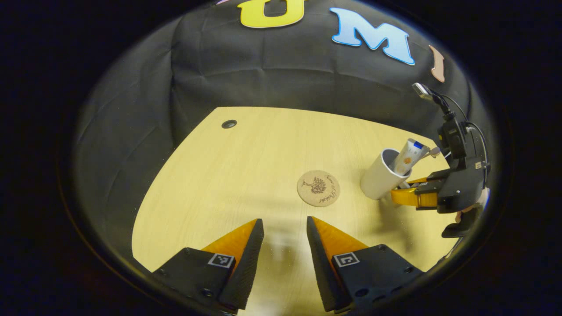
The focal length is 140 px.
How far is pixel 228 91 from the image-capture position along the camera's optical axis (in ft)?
1.752

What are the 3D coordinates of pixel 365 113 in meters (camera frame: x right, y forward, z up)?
(0.372, 0.507, 0.246)

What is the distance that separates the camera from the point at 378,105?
463 mm

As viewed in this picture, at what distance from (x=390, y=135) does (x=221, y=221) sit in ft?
2.232

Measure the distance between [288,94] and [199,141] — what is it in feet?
1.330

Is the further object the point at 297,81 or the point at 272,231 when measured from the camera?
the point at 297,81

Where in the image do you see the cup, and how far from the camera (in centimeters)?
(375, 180), 24.1 centimeters

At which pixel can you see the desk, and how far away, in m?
(246,166), 0.348 m

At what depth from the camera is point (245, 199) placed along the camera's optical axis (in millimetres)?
283

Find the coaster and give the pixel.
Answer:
(318, 188)

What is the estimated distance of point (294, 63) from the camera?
1.334 feet

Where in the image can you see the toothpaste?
(407, 156)

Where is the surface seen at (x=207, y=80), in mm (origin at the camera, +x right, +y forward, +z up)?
(-350, 484, 437)

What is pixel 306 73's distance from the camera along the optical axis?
1.432ft

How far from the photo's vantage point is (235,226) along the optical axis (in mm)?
239

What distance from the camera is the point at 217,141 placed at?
0.422m

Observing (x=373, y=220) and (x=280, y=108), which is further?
(x=280, y=108)

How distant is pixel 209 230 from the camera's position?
0.741 ft

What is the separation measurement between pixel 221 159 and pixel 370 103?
2.053 ft

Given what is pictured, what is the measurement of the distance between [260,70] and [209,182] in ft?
1.644

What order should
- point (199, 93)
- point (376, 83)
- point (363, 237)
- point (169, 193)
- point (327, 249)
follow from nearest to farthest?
point (327, 249), point (363, 237), point (169, 193), point (376, 83), point (199, 93)
